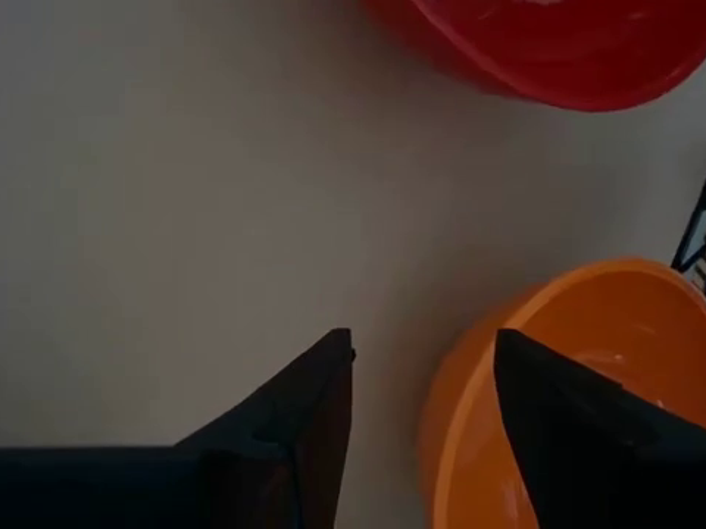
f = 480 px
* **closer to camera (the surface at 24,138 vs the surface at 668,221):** surface at 24,138
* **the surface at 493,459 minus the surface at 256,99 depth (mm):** 67
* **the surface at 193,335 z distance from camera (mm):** 256
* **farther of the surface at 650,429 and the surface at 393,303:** surface at 393,303
